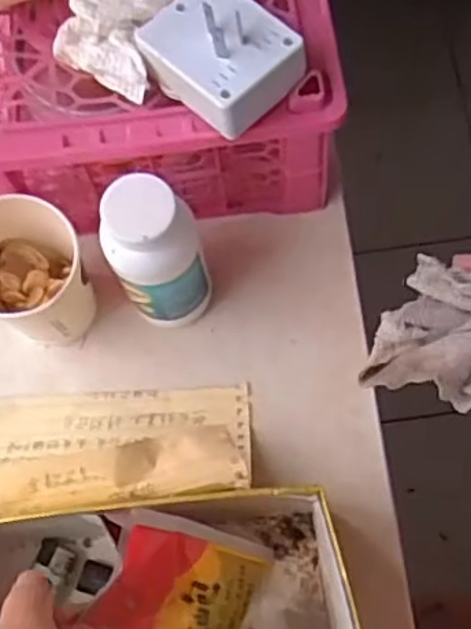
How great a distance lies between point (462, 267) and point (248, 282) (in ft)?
0.615

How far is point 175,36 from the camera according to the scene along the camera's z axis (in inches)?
16.41

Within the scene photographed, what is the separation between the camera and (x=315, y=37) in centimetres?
44.0

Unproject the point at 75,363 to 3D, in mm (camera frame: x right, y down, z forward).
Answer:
(-102, 32, 496)

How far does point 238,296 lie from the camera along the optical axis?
0.502 metres

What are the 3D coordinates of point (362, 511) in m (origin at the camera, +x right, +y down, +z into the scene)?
(0.078, 0.121, 0.453)

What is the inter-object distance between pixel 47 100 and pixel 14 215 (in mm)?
77

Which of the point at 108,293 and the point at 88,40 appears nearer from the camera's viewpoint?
the point at 88,40

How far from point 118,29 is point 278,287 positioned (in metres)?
0.176

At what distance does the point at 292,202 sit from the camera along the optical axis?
0.520 m

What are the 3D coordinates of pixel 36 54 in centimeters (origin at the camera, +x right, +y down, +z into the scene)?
(-11.1, -14.4, 45.5)

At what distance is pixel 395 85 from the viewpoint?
1.407m

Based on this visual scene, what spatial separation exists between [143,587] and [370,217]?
1.251m

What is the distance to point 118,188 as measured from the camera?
0.401 metres

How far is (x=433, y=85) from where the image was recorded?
142.0 centimetres

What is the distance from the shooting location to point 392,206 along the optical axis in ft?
5.004

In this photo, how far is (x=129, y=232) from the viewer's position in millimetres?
396

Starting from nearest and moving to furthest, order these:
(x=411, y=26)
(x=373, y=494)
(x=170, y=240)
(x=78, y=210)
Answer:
1. (x=170, y=240)
2. (x=373, y=494)
3. (x=78, y=210)
4. (x=411, y=26)

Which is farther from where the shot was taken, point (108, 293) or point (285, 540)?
point (108, 293)

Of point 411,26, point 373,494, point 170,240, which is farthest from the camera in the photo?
point 411,26

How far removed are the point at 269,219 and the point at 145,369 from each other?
13.0cm

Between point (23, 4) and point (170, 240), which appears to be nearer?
point (170, 240)

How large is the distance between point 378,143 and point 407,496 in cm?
67.6
